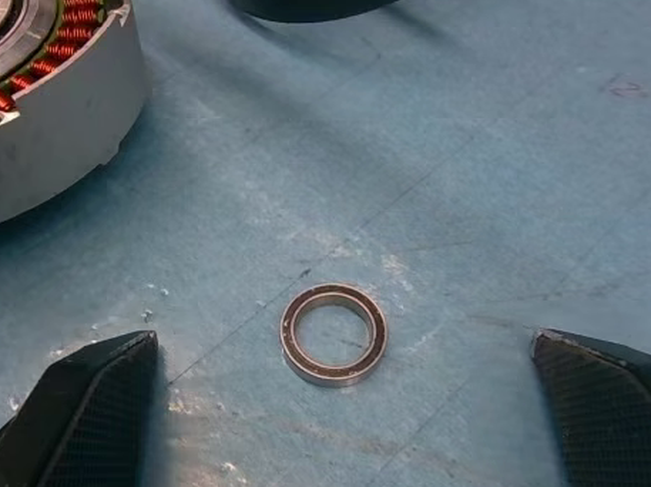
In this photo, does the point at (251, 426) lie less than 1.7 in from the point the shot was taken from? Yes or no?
No
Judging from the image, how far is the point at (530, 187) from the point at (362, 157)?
Approximately 1.6 in
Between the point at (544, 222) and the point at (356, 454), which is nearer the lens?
The point at (356, 454)
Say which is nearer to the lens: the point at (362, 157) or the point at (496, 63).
The point at (362, 157)
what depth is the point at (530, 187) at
Approximately 5.4 in
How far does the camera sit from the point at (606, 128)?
Approximately 5.9 in
